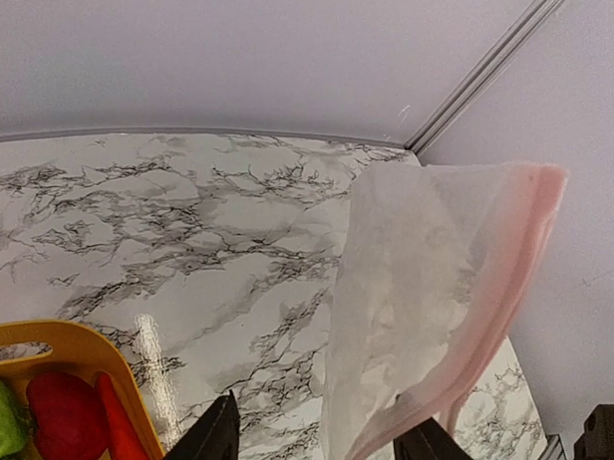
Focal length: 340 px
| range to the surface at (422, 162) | 29.7 inches |
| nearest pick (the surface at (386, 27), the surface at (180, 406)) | the surface at (180, 406) |
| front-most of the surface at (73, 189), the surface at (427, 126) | the surface at (73, 189) |
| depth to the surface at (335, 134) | 25.2 inches |
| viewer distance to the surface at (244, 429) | 11.5 inches |
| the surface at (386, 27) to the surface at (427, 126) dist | 12.2 inches |
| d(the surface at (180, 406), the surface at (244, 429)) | 2.7 inches |
